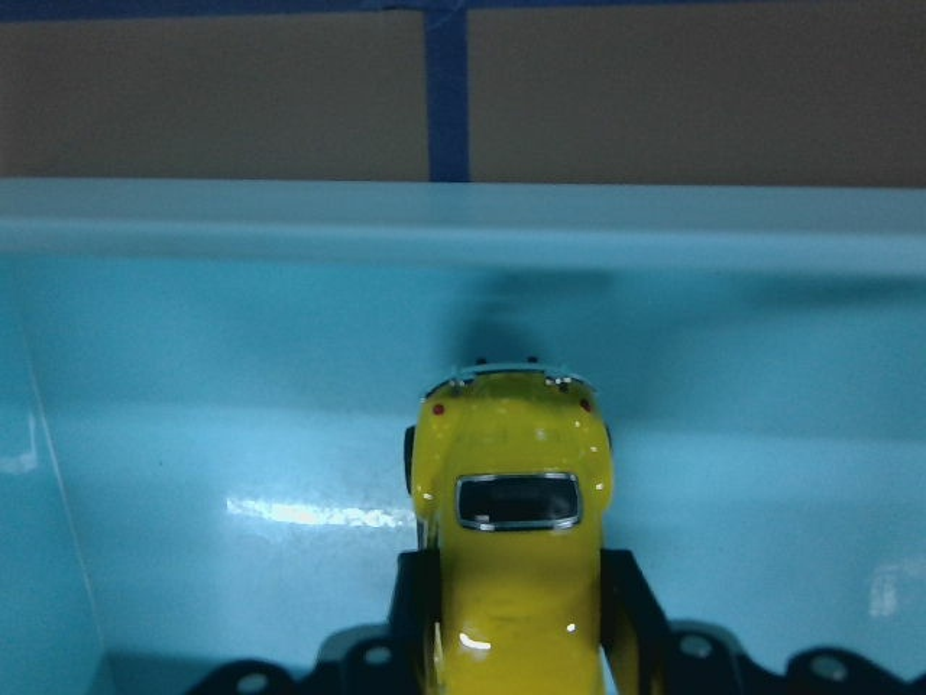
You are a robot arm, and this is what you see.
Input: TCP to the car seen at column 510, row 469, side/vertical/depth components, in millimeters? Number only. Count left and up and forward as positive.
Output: +3, +35, -15
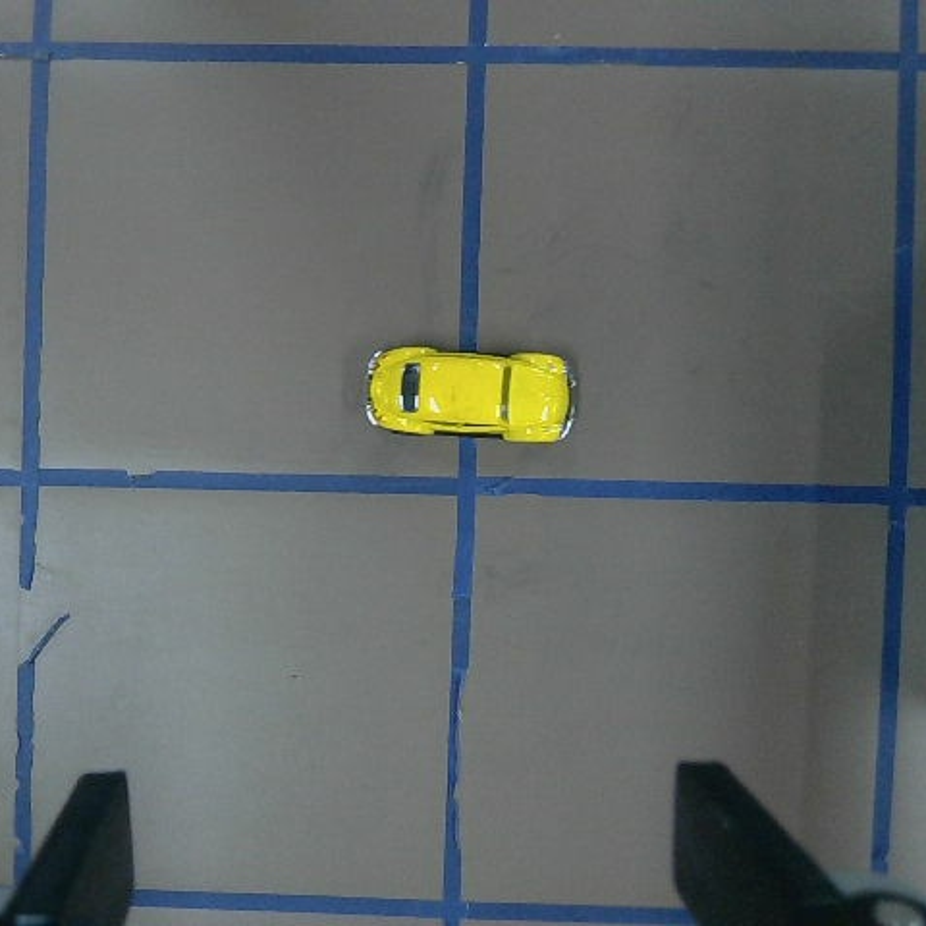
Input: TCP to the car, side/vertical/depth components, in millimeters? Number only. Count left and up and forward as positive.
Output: -39, +67, +329
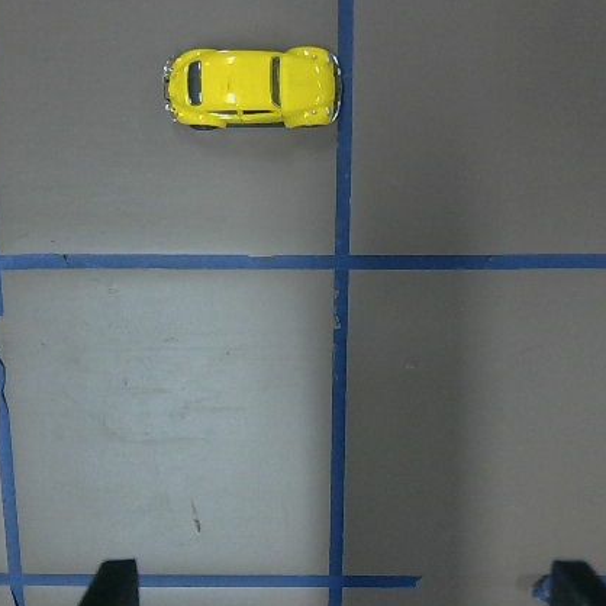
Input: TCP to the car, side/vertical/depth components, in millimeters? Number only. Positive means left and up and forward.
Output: +58, +184, +277
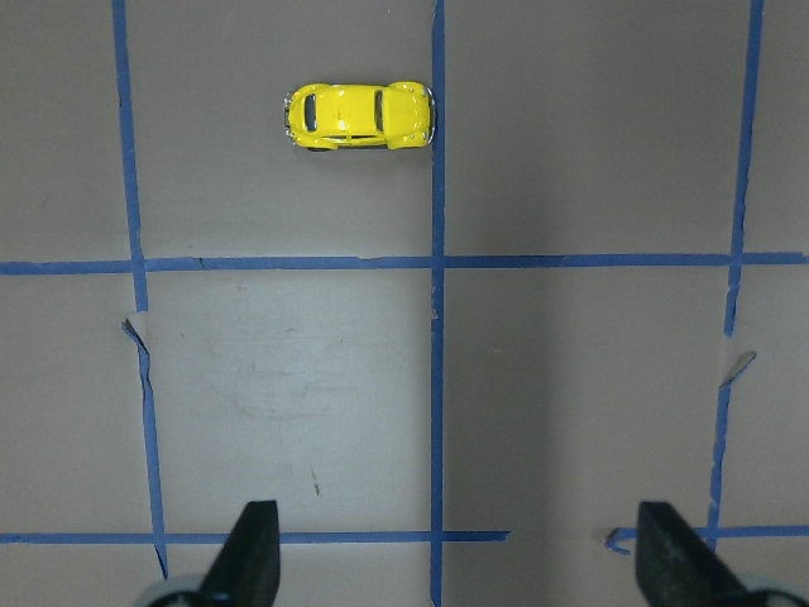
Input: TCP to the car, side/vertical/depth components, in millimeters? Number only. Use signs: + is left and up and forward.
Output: +72, +167, +288
